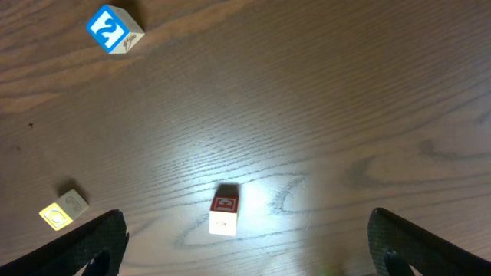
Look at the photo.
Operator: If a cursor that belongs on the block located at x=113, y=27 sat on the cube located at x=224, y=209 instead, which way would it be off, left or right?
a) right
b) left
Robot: a)
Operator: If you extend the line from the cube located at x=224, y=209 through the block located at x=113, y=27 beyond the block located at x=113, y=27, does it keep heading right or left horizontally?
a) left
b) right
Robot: a)
